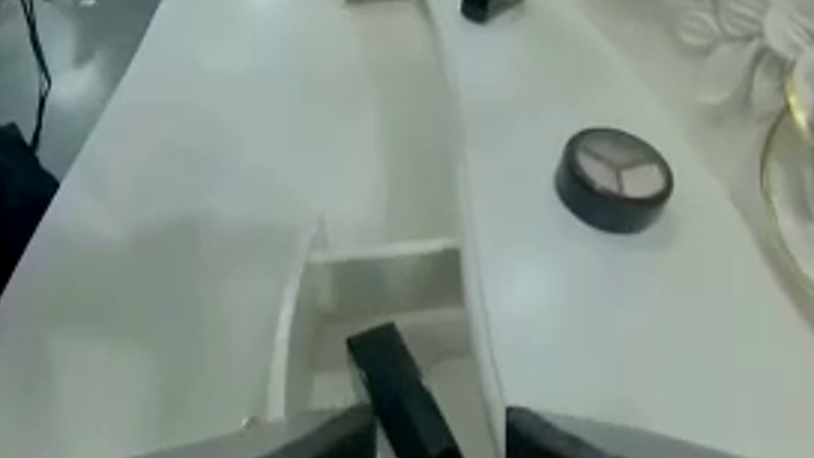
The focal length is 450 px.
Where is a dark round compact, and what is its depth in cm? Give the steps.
Pixel: (611, 178)
Opposite edges: (564, 156), (663, 206)
Size in the image = sqrt((663 - 564)^2 + (206 - 156)^2) = 111 px
Actual size ≈ 4.6 cm
Depth = focal length * actual size / size in the image = 450 * 4.6 / 111 = 18.6 cm
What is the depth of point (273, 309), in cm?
22.6
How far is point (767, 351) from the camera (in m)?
0.151
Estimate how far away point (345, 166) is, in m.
0.304
